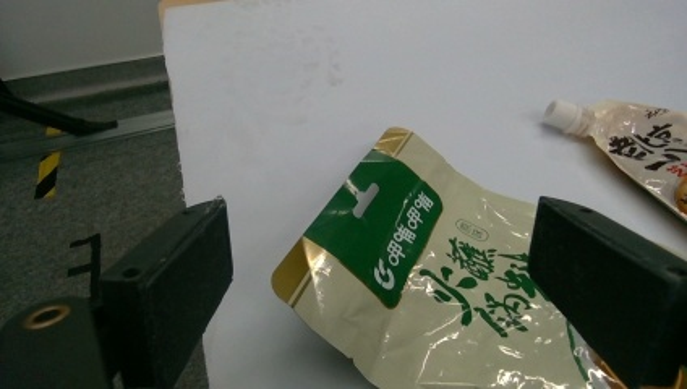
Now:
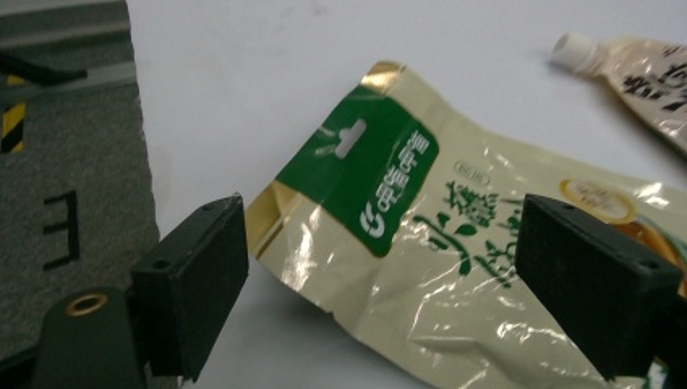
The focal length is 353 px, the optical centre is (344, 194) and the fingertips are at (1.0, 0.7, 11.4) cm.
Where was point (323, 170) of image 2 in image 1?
[342, 229]
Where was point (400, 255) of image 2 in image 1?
[408, 306]
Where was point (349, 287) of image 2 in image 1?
[365, 335]
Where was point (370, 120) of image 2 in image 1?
[382, 182]
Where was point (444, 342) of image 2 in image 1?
[448, 387]
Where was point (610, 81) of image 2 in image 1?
[596, 142]
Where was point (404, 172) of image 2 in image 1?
[411, 229]
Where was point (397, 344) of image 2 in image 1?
[407, 387]
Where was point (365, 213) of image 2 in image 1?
[378, 267]
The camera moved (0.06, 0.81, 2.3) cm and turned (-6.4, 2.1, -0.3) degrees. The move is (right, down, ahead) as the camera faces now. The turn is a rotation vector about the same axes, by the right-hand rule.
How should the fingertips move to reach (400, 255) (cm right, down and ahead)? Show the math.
In image 1: (408, 306)
Lens distortion: small
With the camera's turn undone = (408, 306) rotated by (6.4, -2.1, 0.3) degrees = (393, 264)
Disparity in y = 264 - 255 = 9 px, too small to triangulate
Estimated depth: about 14.0 cm
Right of the camera = (x - centre x) * depth / focal length = (400 - 344) * 14.0 / 353 = 2.2 cm
Down from the camera = (y - centre y) * depth / focal length = (255 - 194) * 14.0 / 353 = 2.4 cm
From the fingertips = (right, down, depth) - fingertips = (2.2, 2.4, 14.0) - (1.0, 0.7, 11.4) = (1.2, 1.7, 2.6) cm
If I closed now, would that point be between the fingertips? no
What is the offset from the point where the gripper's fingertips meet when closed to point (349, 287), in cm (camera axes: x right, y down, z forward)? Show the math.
In image 1: (365, 335)
Lens distortion: small
With the camera's turn undone = (365, 335) rotated by (6.4, -2.1, 0.3) degrees = (351, 291)
Disparity in y = 291 - 287 = 4 px, too small to triangulate
Estimated depth: about 12.1 cm
Right of the camera = (x - centre x) * depth / focal length = (349 - 344) * 12.1 / 353 = 0.2 cm
Down from the camera = (y - centre y) * depth / focal length = (287 - 194) * 12.1 / 353 = 3.2 cm
From the fingertips = (right, down, depth) - fingertips = (0.2, 3.2, 12.1) - (1.0, 0.7, 11.4) = (-0.8, 2.5, 0.7) cm
If I closed now, would that point be between the fingertips? no
